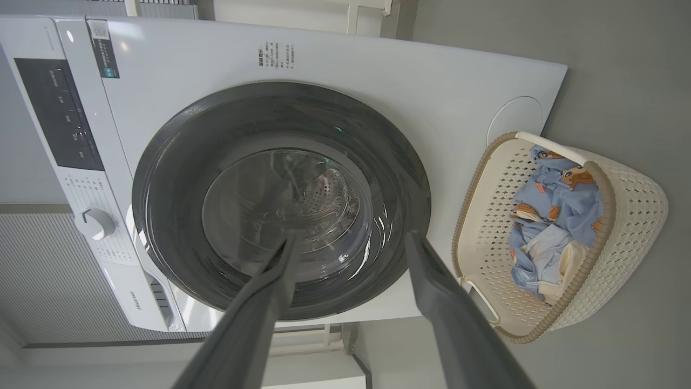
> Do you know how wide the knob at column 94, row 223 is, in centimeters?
approximately 4.9 cm
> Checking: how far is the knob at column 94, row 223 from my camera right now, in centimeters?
approximately 40.1 cm
